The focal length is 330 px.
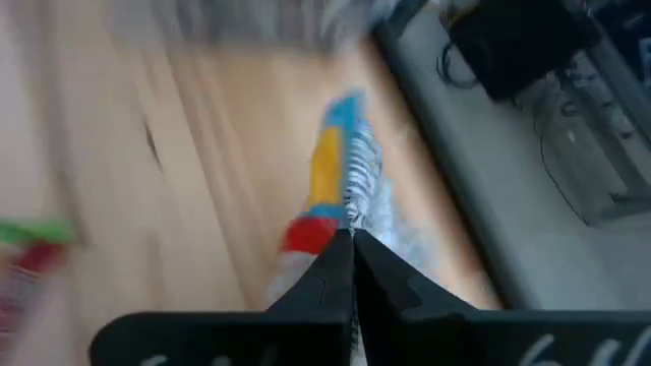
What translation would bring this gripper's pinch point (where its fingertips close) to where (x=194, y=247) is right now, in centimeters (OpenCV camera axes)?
(-7.9, 1.5, 6.8)

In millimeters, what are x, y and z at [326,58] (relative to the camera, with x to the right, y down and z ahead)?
(2, -109, 281)

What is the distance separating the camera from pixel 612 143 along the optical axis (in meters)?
2.13

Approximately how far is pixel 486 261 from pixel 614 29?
2.39 meters

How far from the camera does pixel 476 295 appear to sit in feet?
0.84

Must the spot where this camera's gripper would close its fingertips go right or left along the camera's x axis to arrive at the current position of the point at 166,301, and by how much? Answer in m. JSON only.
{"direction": "left", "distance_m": 0.087}

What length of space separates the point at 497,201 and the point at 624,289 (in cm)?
103.6

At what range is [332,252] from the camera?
8.6 centimetres

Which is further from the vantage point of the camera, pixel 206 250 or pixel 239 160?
pixel 239 160

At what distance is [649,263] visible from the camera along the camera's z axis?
215.8cm

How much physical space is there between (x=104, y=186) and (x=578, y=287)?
2.21 m

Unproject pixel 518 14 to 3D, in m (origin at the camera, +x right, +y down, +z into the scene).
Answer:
(1.043, -0.914, 1.748)

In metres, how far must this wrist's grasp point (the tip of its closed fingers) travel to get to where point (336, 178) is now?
0.03

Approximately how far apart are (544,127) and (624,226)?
832 mm

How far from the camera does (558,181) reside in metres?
2.06

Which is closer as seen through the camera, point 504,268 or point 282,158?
point 282,158

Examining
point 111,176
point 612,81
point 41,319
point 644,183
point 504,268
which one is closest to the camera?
point 41,319

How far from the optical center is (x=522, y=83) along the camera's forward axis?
1948 mm

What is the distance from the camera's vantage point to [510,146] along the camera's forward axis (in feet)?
6.41

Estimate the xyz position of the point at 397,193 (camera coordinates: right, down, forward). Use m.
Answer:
(0.058, 0.006, 0.260)

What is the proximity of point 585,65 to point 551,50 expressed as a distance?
1.456 feet

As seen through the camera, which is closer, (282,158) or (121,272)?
(121,272)

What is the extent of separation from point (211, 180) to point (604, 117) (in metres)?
2.69

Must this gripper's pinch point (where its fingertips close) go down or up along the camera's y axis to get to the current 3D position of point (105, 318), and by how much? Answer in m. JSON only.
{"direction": "down", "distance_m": 0.042}

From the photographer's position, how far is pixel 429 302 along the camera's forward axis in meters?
0.06

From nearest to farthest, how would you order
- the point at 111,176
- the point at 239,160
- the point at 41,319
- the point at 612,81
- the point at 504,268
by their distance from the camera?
the point at 41,319
the point at 111,176
the point at 239,160
the point at 504,268
the point at 612,81

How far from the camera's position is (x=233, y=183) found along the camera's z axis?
20.1 cm
